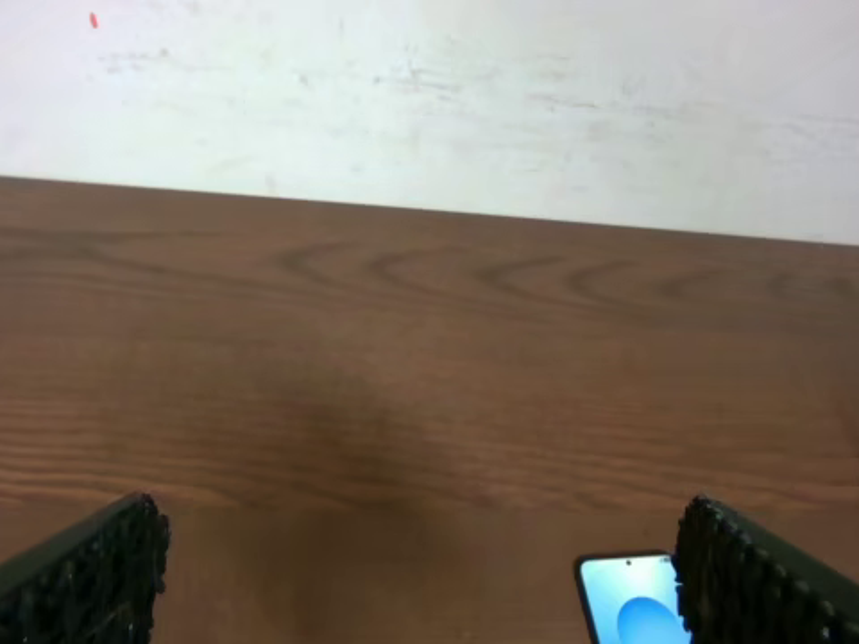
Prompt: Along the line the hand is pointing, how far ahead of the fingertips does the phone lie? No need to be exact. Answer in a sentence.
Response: Looking down the gripper's axis, the fingertips are behind the phone by 20 centimetres.

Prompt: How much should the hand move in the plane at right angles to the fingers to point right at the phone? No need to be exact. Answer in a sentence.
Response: To center the phone on the tool axis, the gripper moves 13 centimetres right and 25 centimetres down.

